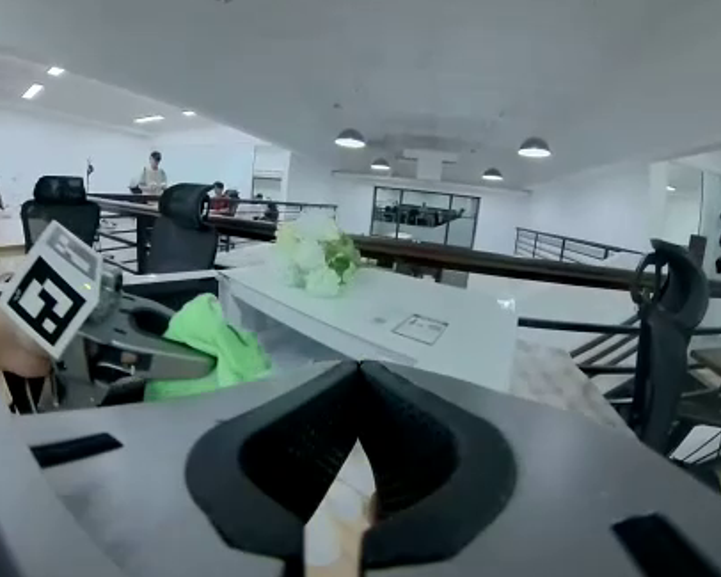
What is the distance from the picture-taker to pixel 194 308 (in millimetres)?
245

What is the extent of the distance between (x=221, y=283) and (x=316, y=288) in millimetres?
181

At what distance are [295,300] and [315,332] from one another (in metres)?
0.058

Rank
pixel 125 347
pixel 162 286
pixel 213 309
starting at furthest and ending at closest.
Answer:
pixel 162 286 → pixel 213 309 → pixel 125 347

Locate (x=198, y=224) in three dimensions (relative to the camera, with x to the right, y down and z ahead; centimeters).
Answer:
(-58.7, -21.0, 85.7)

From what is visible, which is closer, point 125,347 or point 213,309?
point 125,347

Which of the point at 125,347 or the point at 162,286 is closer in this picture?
the point at 125,347

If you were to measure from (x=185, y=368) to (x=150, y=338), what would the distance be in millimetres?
43

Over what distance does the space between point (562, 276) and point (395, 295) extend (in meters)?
0.726

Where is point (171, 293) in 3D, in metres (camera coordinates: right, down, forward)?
(-0.283, 0.018, 0.360)

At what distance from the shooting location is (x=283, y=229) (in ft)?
1.202

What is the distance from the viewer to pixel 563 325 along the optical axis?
2.886 ft

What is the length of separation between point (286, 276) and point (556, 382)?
0.703 meters

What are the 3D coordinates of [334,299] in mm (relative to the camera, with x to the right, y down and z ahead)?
(-36, 15, 376)

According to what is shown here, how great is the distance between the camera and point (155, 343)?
21.5 centimetres

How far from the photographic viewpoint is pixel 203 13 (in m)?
1.539

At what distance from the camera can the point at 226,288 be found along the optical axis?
42.2 centimetres

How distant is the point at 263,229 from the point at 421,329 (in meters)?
0.908

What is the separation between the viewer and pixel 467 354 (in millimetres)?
267

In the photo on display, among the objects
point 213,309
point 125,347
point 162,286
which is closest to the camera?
point 125,347

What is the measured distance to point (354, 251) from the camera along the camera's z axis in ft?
1.425

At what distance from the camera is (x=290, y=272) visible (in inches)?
15.11
